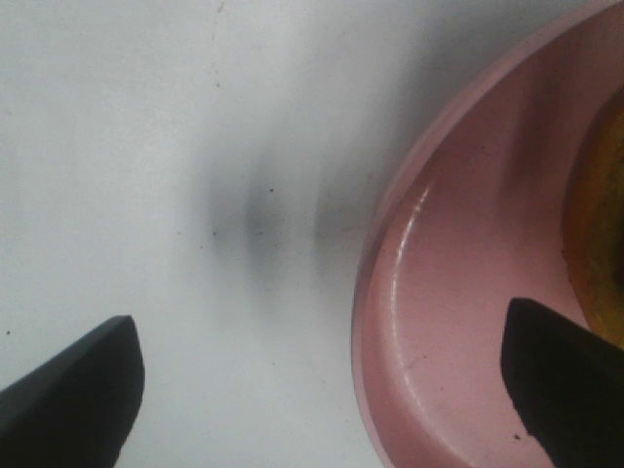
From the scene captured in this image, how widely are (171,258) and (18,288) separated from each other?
0.053m

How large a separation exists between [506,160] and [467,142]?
0.014m

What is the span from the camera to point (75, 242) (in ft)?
0.535

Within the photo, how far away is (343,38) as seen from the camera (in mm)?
149

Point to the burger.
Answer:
[598, 220]

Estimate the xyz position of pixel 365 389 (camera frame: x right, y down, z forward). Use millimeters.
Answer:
(19, 63, 178)

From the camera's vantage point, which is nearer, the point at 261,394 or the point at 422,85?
the point at 422,85

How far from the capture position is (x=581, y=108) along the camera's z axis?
0.150 metres

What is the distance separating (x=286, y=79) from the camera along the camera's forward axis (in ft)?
0.497

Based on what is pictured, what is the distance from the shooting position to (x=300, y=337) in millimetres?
177

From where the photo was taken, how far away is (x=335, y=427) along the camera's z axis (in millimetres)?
189

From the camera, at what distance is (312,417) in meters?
0.187

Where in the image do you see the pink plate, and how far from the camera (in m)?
[458, 292], 0.173 m

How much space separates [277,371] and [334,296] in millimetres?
37

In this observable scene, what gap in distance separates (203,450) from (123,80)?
13.9 centimetres

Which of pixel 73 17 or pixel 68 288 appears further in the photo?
pixel 68 288

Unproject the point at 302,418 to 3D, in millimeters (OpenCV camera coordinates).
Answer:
(-4, 77, 187)

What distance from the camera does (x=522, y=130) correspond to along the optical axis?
0.153 meters
